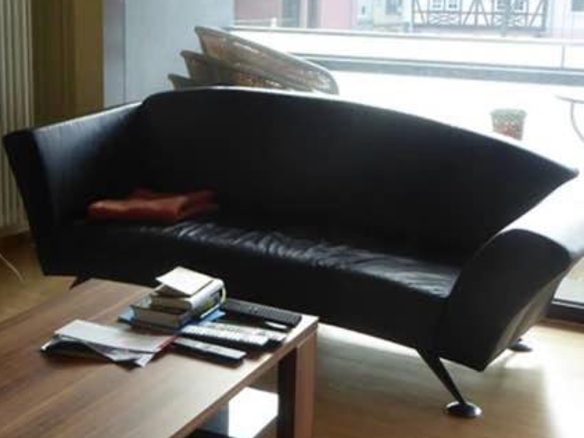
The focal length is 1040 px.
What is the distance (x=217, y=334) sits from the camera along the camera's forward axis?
2543mm

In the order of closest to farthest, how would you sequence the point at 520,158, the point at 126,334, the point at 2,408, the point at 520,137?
1. the point at 2,408
2. the point at 126,334
3. the point at 520,158
4. the point at 520,137

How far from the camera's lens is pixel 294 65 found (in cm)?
436

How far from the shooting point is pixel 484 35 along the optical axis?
4105mm

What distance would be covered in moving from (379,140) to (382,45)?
782 mm

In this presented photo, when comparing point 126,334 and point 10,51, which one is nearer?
point 126,334

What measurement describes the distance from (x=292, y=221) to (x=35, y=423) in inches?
72.0

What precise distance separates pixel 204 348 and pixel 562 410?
1.30 m

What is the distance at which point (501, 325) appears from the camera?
2.98m

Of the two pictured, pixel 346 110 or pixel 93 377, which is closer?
pixel 93 377

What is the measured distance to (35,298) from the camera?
403 cm

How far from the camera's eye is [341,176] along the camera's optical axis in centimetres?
376

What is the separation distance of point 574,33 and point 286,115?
1.08m

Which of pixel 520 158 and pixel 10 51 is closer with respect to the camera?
pixel 520 158

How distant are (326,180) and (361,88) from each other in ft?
2.71

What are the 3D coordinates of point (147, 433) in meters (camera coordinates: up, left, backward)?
(-0.42, 0.28, -2.04)

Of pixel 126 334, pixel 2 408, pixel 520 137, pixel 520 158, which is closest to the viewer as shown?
pixel 2 408

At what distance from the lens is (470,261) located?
297 cm

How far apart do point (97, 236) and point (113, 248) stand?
8 centimetres

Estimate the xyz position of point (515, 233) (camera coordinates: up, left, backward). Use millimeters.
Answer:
(-39, -597, -2902)

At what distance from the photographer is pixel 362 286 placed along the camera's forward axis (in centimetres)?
316

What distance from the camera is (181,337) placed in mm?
2533

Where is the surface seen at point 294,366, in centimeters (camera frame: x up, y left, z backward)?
(-38, 0, -267)
